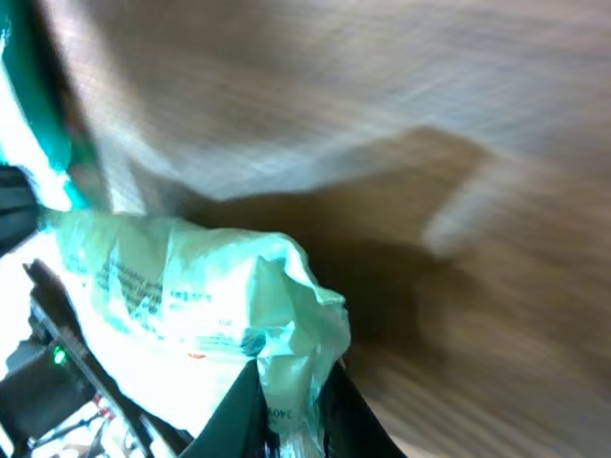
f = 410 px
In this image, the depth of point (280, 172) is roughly 8.1 cm.
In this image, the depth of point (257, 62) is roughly 7.1 cm.
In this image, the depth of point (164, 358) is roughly 10.0 cm.
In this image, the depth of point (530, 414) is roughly 6.8 cm.
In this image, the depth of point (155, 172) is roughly 12.1 cm.
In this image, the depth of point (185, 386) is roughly 10.2 cm.
